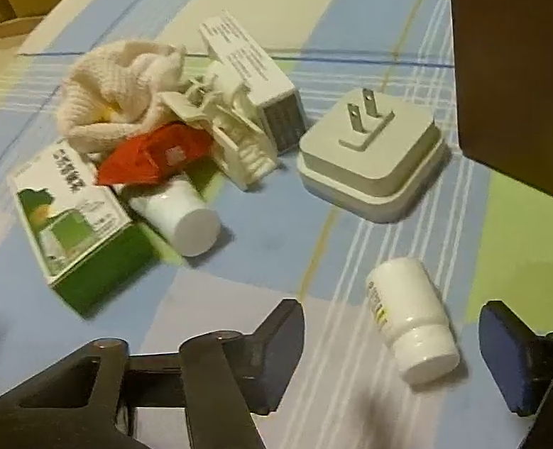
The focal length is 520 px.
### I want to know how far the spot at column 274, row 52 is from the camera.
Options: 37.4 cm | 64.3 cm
37.4 cm

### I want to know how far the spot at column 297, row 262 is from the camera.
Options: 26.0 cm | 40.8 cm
26.0 cm

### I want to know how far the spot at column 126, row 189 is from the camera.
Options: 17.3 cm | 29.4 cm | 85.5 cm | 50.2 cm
29.4 cm

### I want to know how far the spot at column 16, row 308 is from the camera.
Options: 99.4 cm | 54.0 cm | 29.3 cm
29.3 cm

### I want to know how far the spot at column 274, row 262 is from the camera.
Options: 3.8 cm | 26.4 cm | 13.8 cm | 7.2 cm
26.4 cm

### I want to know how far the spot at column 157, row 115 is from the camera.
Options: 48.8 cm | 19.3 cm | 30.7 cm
30.7 cm

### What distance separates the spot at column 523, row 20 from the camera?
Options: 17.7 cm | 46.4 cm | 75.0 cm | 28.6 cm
17.7 cm

